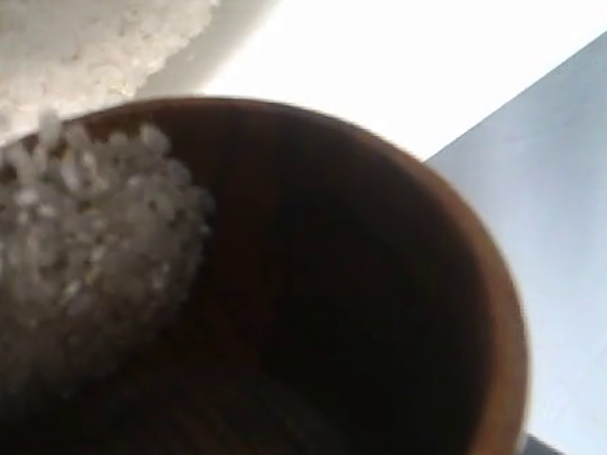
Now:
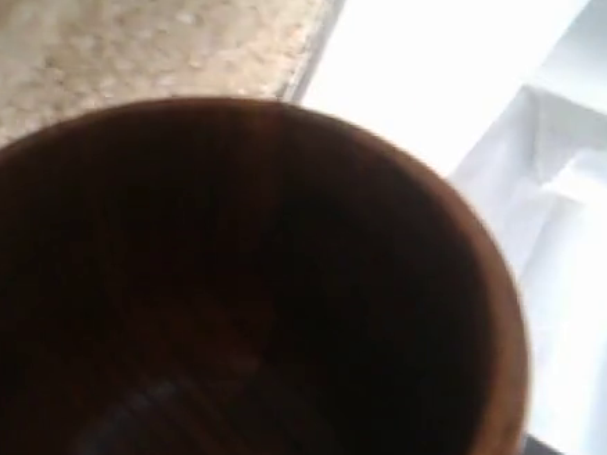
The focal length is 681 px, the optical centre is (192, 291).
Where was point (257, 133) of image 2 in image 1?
moved
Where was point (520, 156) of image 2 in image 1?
out of view
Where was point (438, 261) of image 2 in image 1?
on the gripper
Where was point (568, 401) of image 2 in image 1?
out of view
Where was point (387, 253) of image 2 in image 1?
on the gripper
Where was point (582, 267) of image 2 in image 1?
out of view
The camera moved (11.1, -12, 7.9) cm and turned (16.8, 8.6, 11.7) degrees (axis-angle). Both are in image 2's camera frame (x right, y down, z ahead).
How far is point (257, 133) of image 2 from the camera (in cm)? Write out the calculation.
In image 1: it moved, so can't triangulate
Estimated depth ≈ 10.6 cm
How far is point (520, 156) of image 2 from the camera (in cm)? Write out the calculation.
In image 1: out of view, so can't triangulate
Estimated depth ≈ 63.9 cm
